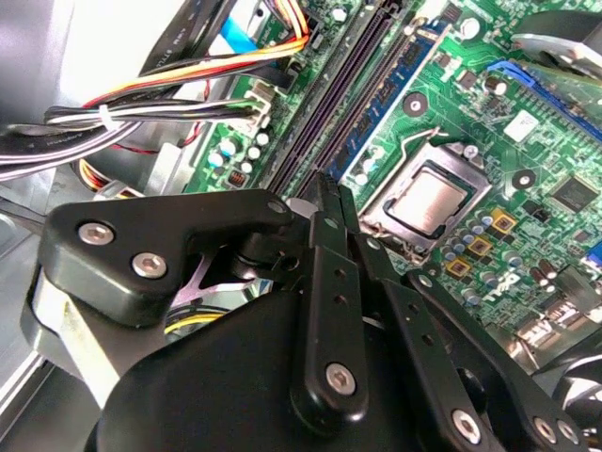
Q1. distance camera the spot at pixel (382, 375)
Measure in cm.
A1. 8.0 cm.

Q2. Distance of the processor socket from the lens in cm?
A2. 20.3 cm.

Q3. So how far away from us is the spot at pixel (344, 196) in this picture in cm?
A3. 15.9 cm.

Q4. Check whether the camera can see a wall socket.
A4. No.

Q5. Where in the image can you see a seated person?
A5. I don't see the seated person anywhere in the frame.

